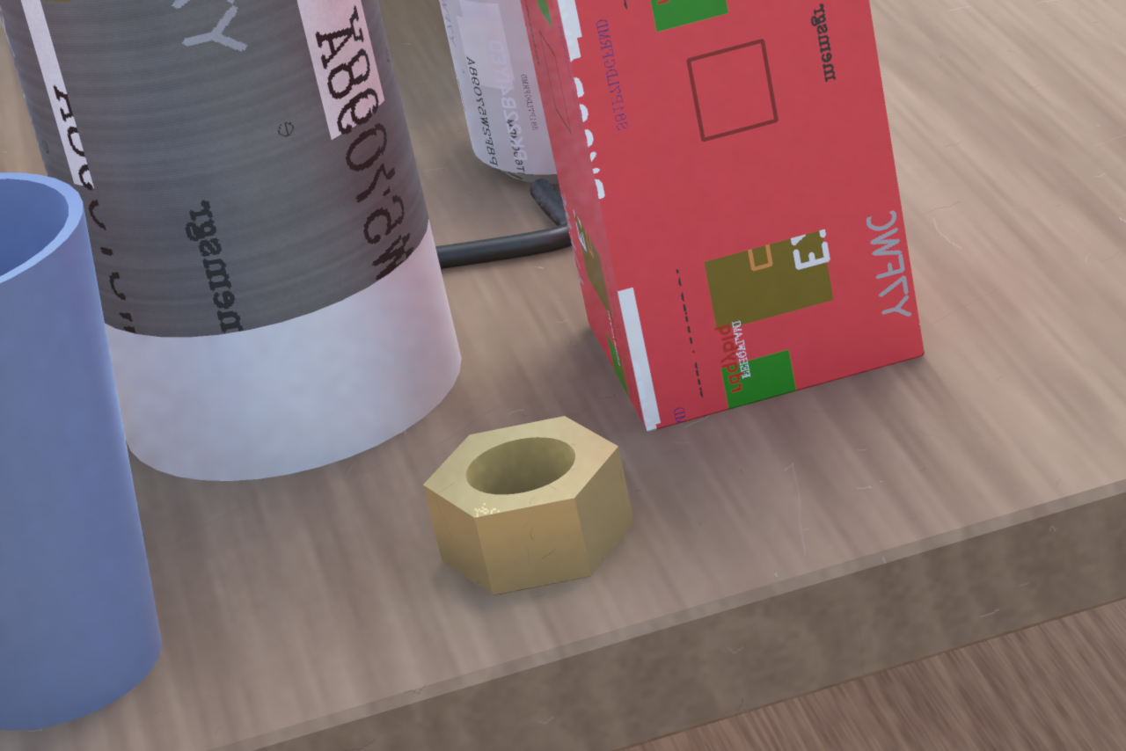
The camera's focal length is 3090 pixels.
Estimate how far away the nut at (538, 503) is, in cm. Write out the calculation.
Physical span: about 4.4 cm
Edges: (432, 524), (627, 486)
Span in pixels = sqrt((627 - 432)^2 + (524 - 486)^2) = 199 px
Distance from the camera = focal length * physical span / span in pixels = 3090 * 4.4 / 199 = 68.3 cm
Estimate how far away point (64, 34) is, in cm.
70.5
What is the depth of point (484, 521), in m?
0.673
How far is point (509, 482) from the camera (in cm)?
70.4
